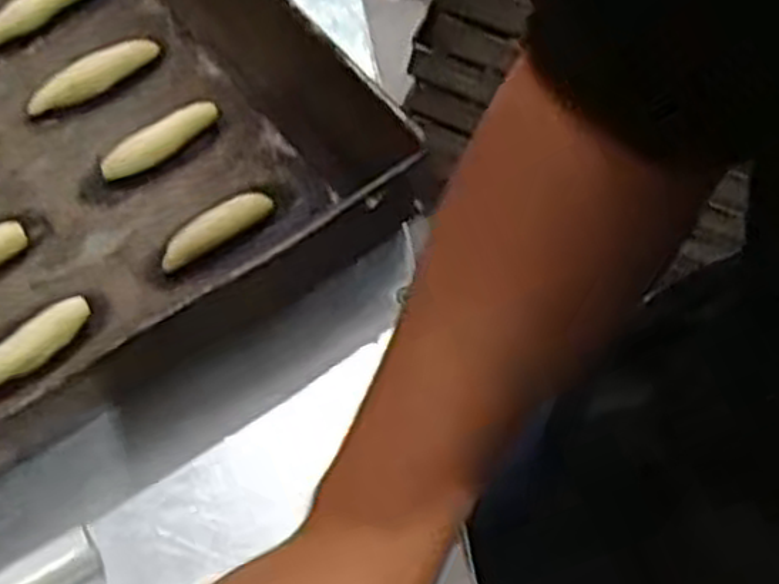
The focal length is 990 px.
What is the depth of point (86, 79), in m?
0.539
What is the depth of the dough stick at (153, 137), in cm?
52.1
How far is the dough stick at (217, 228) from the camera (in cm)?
50.2
